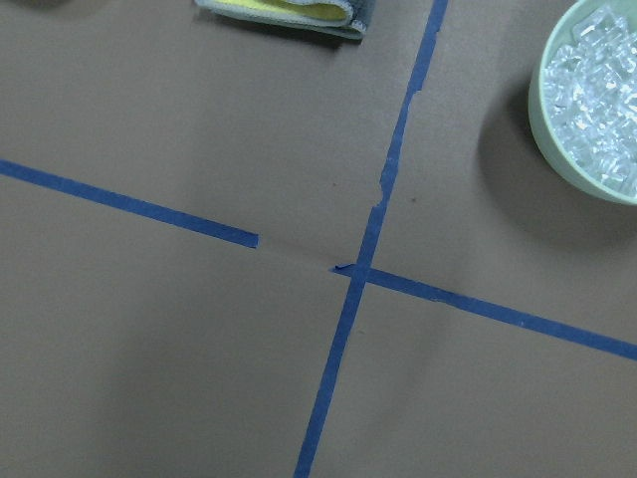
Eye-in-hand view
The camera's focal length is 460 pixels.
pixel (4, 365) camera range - 300 mm
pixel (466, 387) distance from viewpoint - 303 mm
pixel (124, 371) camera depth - 301 mm
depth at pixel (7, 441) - 297 mm
